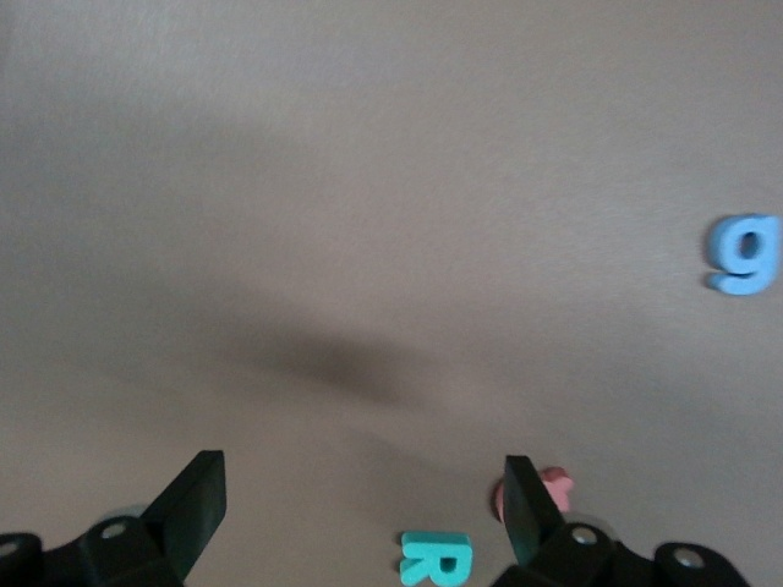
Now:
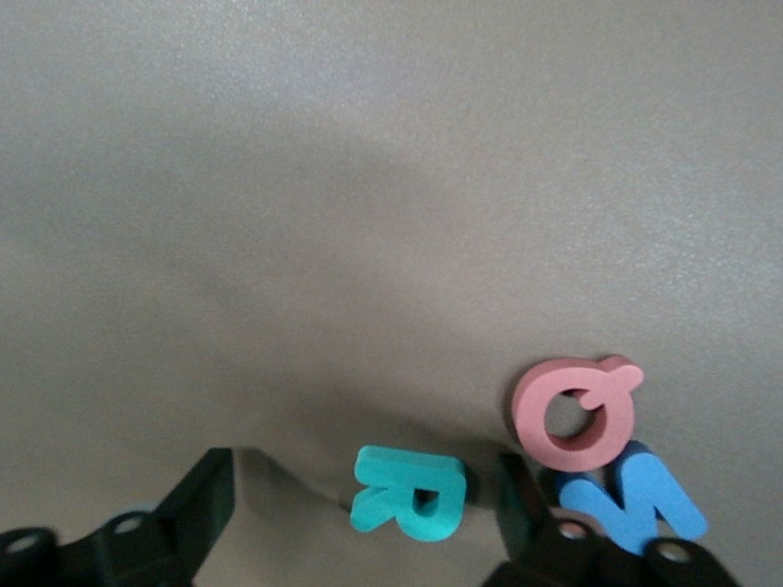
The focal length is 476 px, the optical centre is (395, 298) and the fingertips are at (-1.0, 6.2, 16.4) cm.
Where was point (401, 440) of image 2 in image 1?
[429, 525]
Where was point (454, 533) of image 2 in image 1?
[466, 581]
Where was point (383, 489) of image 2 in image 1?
[420, 560]
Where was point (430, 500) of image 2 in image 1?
[451, 563]
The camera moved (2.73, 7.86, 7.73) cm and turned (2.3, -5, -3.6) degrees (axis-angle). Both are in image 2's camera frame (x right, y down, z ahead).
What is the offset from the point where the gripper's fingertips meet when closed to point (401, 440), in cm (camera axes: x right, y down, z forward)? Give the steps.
In image 1: (429, 525)
Lens distortion: small
Without the rotation = (429, 525) rotated by (-2.3, 5, 3.6) degrees = (457, 554)
Parallax in y = 554 − 440 = 114 px
Pixels from centre = 554 − 298 = 256 px
Depth = (focal length × move down − pixels from centre × move ahead) ÷ parallax = (476 × 7.86 − 256 × 7.73) ÷ 114 = (3741.36 − 1978.88) ÷ 114 = 1762.48 ÷ 114 = 15.5 cm
Right of the camera = (x − centre x) × depth ÷ focal length = (401 − 395) × 15.5 ÷ 476 = 0.2 cm
Down from the camera = (y − centre y) × depth ÷ focal length = (440 − 298) × 15.5 ÷ 476 = 4.6 cm
From the fingertips = (right, down, depth) − fingertips = (0.2, 4.6, 15.5) − (-1.0, 6.2, 16.4) = (1.2, -1.6, -0.9) cm
Would closing now pinch that exact spot? maybe
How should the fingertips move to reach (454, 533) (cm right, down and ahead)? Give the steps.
In image 1: (466, 581)
Lens distortion: small
Without the rotation = (466, 581) rotated by (-2.3, 5, 3.6) degrees = (492, 618)
Parallax in y = 618 − 533 = 85 px
Pixels from centre = 618 − 298 = 320 px
Depth = (focal length × move down − pixels from centre × move ahead) ÷ parallax = (476 × 7.86 − 320 × 7.73) ÷ 85 = (3741.36 − 2473.6) ÷ 85 = 1267.76 ÷ 85 = 14.9 cm
Right of the camera = (x − centre x) × depth ÷ focal length = (454 − 395) × 14.9 ÷ 476 = 1.8 cm
Down from the camera = (y − centre y) × depth ÷ focal length = (533 − 298) × 14.9 ÷ 476 = 7.4 cm
From the fingertips = (right, down, depth) − fingertips = (1.8, 7.4, 14.9) − (-1.0, 6.2, 16.4) = (2.8, 1.2, -1.5) cm
Would closing now pinch that exact spot? maybe
